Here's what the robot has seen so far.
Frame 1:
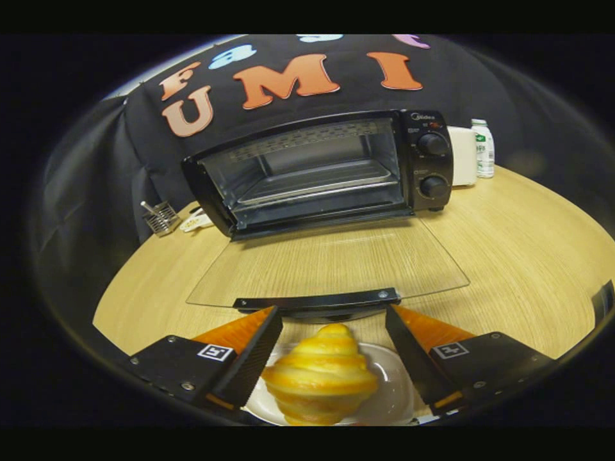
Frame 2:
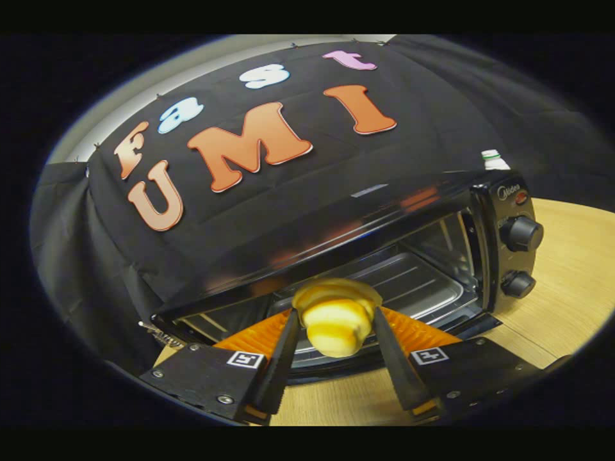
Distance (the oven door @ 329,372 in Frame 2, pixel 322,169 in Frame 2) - 57 centimeters
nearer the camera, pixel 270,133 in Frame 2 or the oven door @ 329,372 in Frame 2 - the oven door @ 329,372 in Frame 2
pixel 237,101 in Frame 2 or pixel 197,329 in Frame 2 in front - pixel 197,329 in Frame 2
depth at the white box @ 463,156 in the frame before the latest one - 29 centimeters
